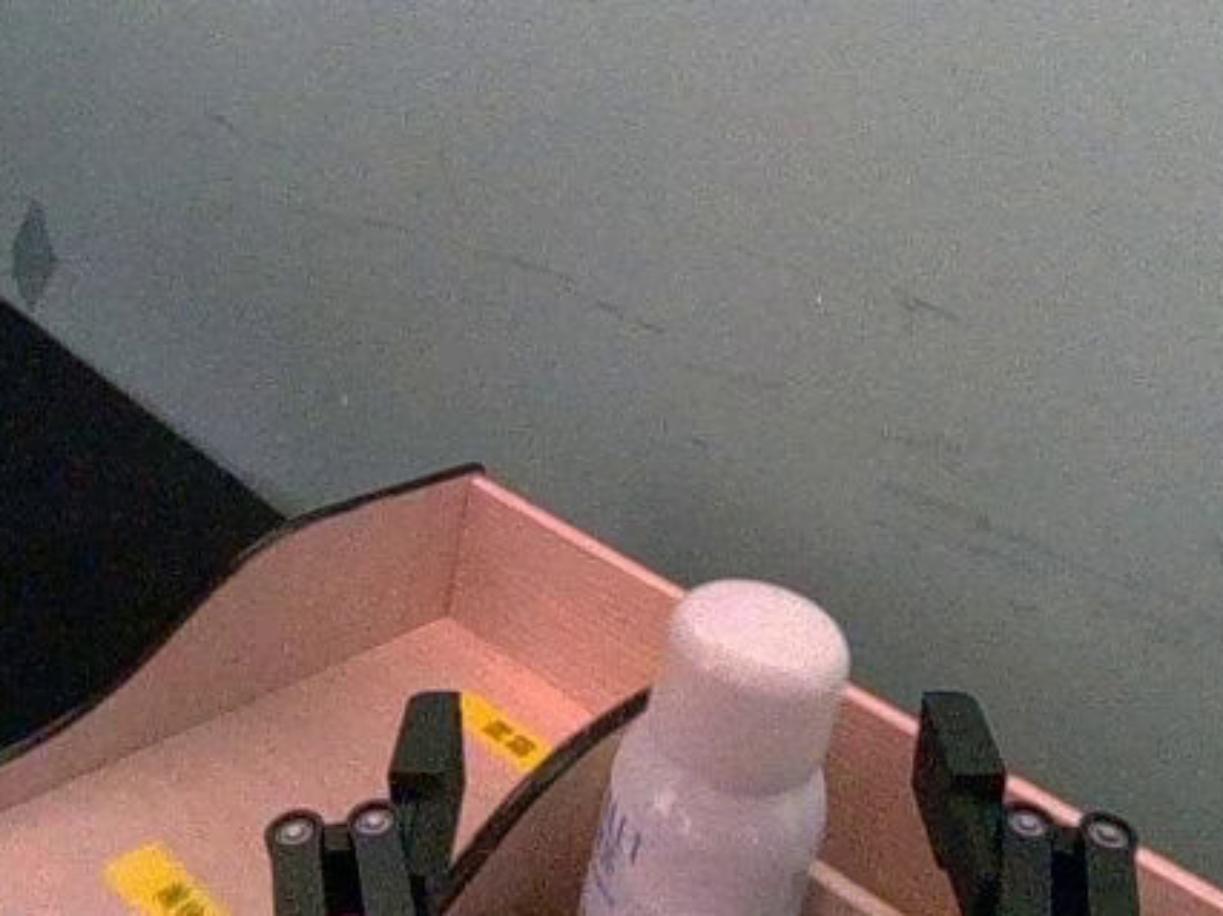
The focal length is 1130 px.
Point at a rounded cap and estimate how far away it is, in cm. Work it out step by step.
Position in the image: (756, 661)
Edge pixels: (720, 784), (777, 586)
Size in pixels = sqrt((777 - 720)**2 + (784 - 586)**2) = 206 px
Real size ~ 3.9 cm
Depth = focal length * real size / size in pixels = 1130 * 3.9 / 206 = 21.4 cm
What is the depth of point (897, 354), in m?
0.363
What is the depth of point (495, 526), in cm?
36.7
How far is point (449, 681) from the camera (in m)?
0.354
